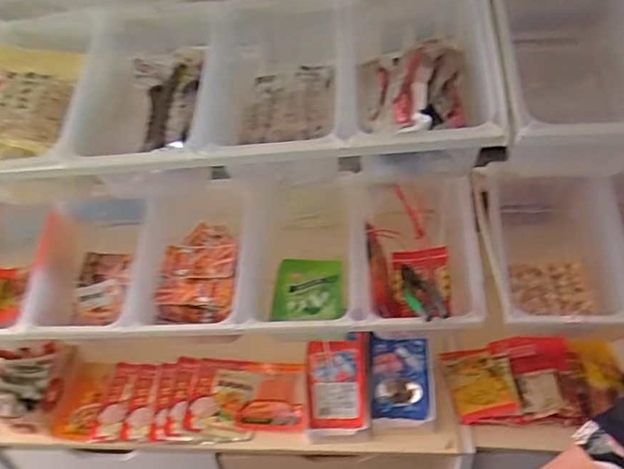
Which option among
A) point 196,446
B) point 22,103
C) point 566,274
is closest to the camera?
point 22,103

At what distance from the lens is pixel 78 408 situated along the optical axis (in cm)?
111.5

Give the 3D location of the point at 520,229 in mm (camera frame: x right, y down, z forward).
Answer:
(416, -7, 1061)

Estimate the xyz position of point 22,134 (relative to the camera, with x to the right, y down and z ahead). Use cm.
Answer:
(-41.9, -14.1, 78.3)

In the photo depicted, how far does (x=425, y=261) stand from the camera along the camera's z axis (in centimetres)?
100.8

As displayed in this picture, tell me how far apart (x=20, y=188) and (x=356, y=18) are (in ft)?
2.14

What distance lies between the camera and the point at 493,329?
1179mm

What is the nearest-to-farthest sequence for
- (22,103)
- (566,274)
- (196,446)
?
(22,103) → (566,274) → (196,446)

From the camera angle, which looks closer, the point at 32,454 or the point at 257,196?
the point at 257,196

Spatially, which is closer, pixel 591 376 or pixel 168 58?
pixel 168 58

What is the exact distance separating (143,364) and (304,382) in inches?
15.37

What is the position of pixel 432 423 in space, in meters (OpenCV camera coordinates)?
(0.237, 0.370, 1.000)

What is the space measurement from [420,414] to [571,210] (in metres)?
0.50

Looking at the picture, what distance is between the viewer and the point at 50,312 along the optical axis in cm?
99.2

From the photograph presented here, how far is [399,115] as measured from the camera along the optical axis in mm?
741

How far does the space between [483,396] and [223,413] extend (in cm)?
53.1

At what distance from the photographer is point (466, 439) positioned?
983mm

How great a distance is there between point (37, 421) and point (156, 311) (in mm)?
390

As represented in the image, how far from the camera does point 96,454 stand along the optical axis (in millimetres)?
1092

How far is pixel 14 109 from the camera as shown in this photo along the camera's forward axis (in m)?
0.81

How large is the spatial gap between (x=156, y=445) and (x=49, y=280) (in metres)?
0.39

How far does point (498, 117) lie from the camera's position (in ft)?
2.27
